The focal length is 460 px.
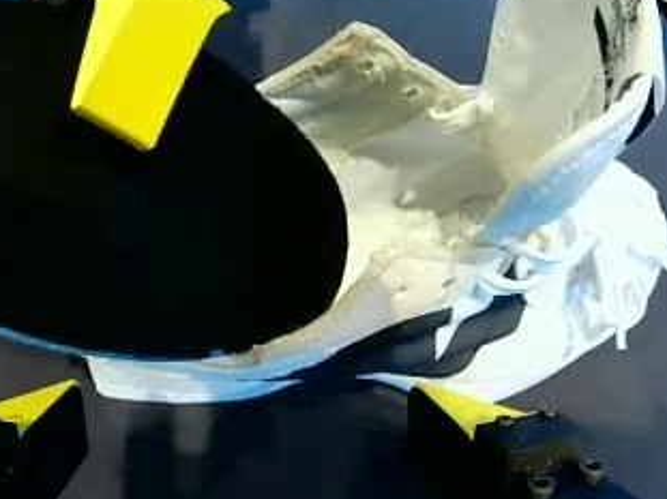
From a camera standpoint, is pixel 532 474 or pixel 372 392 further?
pixel 372 392

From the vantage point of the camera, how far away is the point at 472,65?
285mm

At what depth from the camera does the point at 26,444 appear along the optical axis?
6.5cm

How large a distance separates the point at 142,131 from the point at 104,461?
6.23 inches

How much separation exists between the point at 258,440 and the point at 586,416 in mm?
163

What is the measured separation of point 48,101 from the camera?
2.75 inches

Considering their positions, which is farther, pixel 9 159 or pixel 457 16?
pixel 457 16

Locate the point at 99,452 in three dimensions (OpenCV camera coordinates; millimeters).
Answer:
(-99, 93, 168)

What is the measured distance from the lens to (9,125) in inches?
2.49

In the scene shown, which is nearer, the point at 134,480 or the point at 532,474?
the point at 532,474

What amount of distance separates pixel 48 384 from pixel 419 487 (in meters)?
0.18

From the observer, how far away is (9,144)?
0.06 m

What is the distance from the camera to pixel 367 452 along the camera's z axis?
18.3cm

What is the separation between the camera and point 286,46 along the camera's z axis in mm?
276

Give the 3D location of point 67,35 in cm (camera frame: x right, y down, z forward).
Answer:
(-5.3, -4.4, 7.4)

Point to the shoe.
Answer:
[511,185]

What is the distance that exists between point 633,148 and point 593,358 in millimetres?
163

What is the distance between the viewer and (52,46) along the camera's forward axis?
0.07 m
